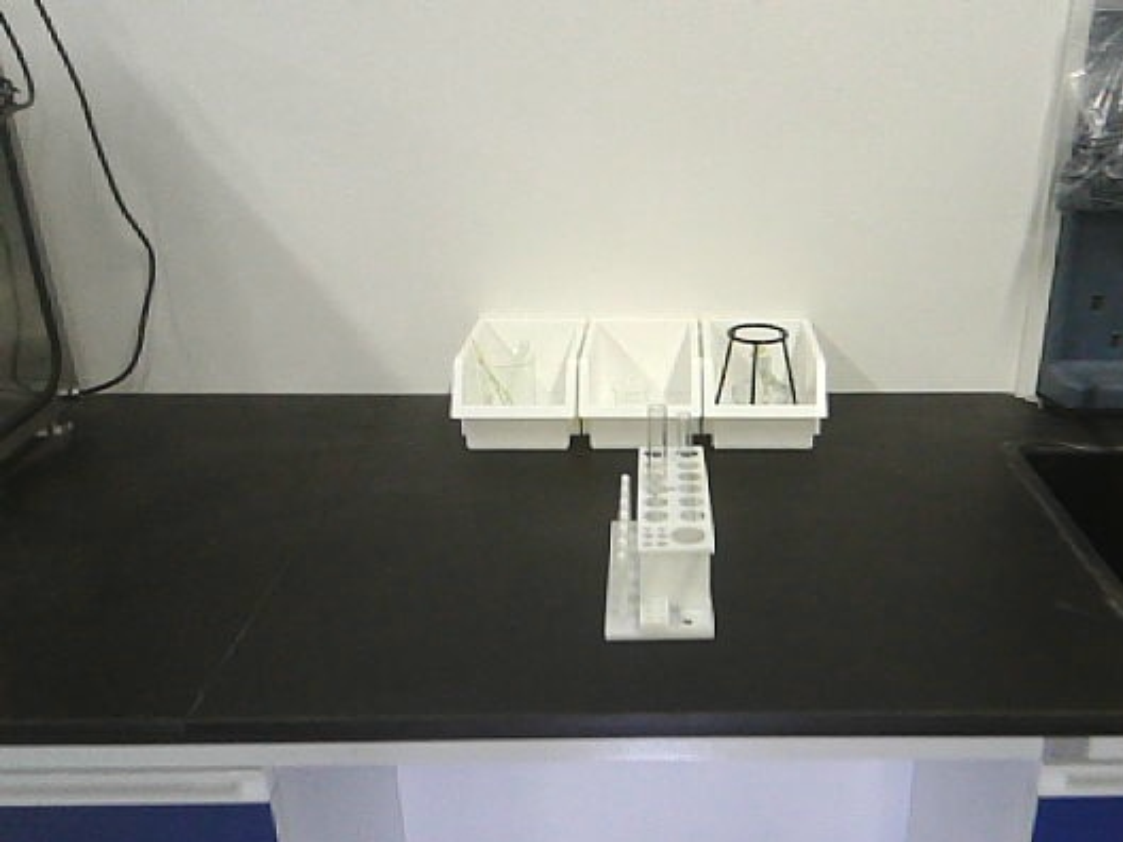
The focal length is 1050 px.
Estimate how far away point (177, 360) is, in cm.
154.6
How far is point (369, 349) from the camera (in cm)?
153.7
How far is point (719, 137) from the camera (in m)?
1.407
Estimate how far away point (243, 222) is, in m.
1.473
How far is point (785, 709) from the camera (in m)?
0.909
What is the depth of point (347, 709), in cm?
89.9
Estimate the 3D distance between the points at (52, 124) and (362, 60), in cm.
42.6
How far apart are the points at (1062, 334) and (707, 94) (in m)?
0.603
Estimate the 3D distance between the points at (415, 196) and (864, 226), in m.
0.624
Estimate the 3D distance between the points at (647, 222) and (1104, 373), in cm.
67.9
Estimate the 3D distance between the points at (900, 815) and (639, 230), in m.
0.880
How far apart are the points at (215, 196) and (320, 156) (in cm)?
16.1
